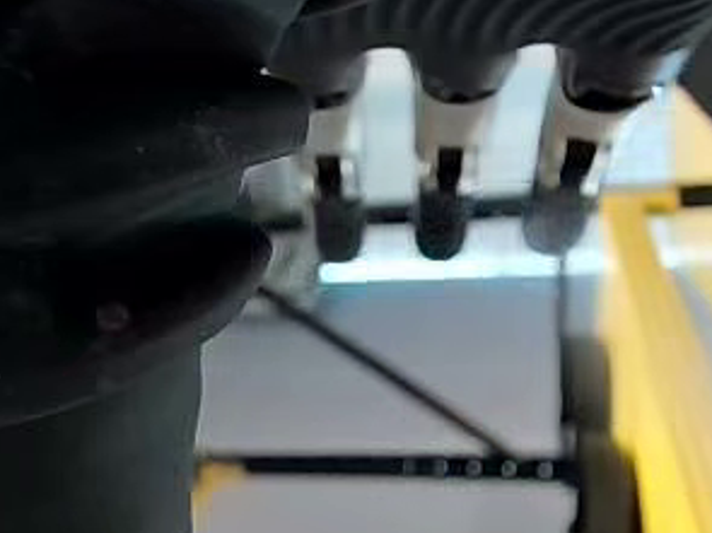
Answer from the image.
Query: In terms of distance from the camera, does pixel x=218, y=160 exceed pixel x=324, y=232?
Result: no
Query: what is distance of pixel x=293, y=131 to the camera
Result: Approximately 8.0 cm.
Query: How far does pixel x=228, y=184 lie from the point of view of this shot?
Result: That's 7.4 cm.
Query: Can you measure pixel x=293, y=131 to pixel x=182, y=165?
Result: It comes to 2.0 cm.
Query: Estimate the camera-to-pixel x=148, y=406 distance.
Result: Estimated at 6.9 cm.
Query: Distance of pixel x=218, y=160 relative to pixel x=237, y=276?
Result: 1.3 cm or so.
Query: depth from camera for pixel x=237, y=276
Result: About 7.4 cm.
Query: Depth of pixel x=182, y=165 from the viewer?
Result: It's about 6.2 cm away.
